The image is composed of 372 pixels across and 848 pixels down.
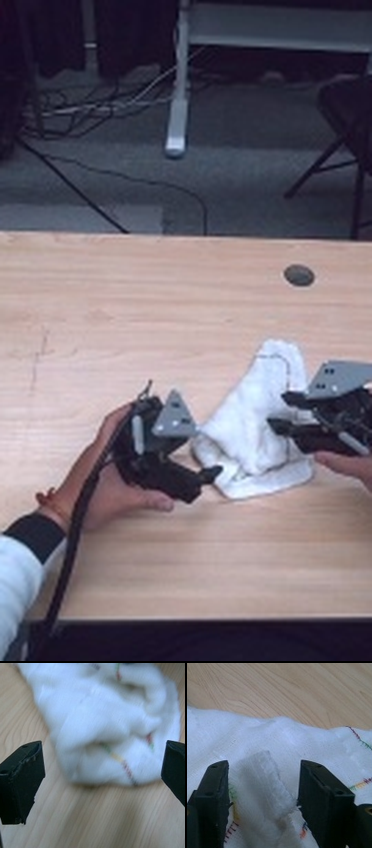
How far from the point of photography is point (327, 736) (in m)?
0.17

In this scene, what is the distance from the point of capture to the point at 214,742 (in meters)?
0.13

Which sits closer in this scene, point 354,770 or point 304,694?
point 354,770

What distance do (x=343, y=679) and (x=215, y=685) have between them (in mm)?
154

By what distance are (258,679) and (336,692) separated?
90mm

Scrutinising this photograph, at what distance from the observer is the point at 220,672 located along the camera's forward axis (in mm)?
225

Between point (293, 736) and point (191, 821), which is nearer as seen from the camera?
point (191, 821)

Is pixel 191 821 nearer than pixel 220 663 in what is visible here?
Yes

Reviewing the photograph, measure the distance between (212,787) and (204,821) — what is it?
1.2cm

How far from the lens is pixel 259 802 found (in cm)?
11.9

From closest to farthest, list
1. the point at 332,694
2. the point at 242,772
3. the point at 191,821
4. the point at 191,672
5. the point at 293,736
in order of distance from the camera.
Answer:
the point at 191,821 → the point at 242,772 → the point at 293,736 → the point at 191,672 → the point at 332,694

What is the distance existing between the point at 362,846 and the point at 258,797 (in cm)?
6.5

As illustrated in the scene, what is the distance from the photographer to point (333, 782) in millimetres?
81

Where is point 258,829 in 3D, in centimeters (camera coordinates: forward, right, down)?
(11.7, -1.2, 4.3)

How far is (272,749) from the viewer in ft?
0.47

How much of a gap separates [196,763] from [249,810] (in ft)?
0.15

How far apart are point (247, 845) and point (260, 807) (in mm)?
25

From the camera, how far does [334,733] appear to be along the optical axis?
183mm

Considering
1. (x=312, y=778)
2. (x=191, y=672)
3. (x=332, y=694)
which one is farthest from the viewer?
(x=332, y=694)

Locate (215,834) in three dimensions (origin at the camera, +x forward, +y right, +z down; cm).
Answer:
(7.0, -2.3, 2.8)

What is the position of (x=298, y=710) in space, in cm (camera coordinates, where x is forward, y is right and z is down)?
(22.1, 1.9, -4.6)

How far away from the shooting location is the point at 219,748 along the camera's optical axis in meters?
0.13

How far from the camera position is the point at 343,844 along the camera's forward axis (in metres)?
0.08
